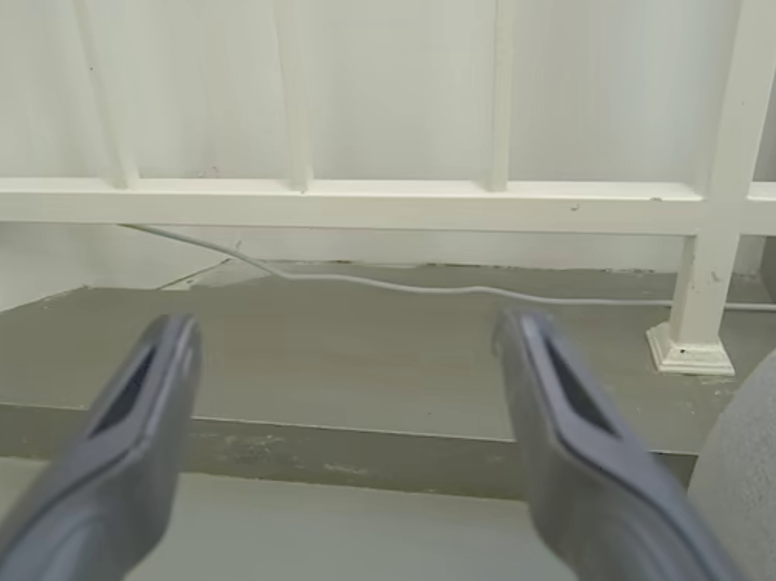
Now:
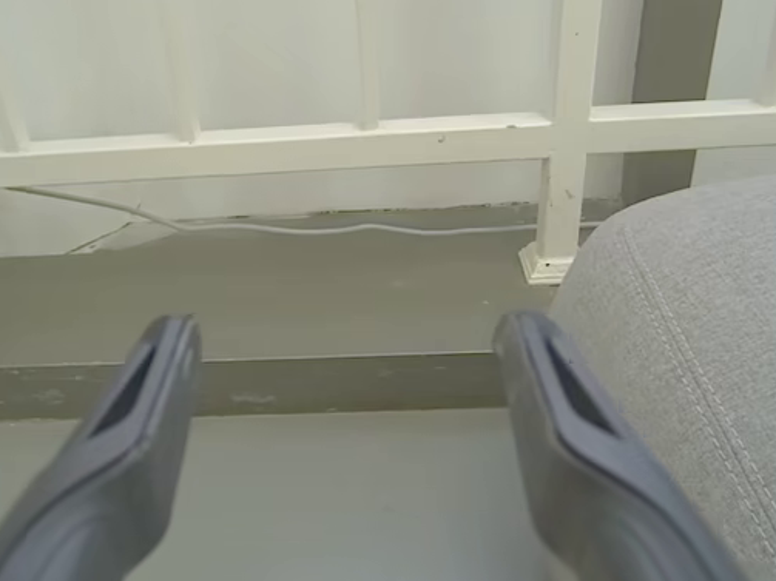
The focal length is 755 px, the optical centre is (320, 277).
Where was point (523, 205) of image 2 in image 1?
[648, 274]
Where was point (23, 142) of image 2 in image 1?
[132, 179]
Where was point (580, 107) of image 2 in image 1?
[739, 183]
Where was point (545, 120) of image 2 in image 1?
[695, 195]
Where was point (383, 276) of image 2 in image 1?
[495, 347]
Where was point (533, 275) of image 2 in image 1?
[664, 360]
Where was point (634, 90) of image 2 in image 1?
out of view
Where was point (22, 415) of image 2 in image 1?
hidden
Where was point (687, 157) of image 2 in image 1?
out of view
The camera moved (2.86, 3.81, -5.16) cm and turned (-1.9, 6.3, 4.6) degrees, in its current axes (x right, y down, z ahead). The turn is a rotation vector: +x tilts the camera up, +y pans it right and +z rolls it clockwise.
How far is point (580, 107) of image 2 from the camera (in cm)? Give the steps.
In image 1: (739, 183)
Lens distortion: small
With the camera's turn undone = (739, 183) rotated by (1.9, -6.3, -4.6) degrees = (629, 134)
Disparity in x = 629 - 580 = 49 px
Pixels from centre = 629 - 320 = 309 px
Depth = (focal length × move right - pixels from centre × move ahead) / disparity = (755 × 2.86 - 309 × (-5.16)) / 49 = (2159.3 - (-1594.44)) / 49 = 3753.74 / 49 = 76.6 cm
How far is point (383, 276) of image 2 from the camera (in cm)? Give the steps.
In image 1: (495, 347)
Lens distortion: small
With the camera's turn undone = (495, 347) rotated by (1.9, -6.3, -4.6) degrees = (413, 310)
Disparity in y = 310 - 276 = 34 px
Pixels from centre = 310 - 277 = 33 px
Depth = (focal length × move down - pixels from centre × move ahead) / disparity = (755 × 3.81 - 33 × (-5.16)) / 34 = (2876.55 - (-170.28)) / 34 = 3046.83 / 34 = 89.6 cm
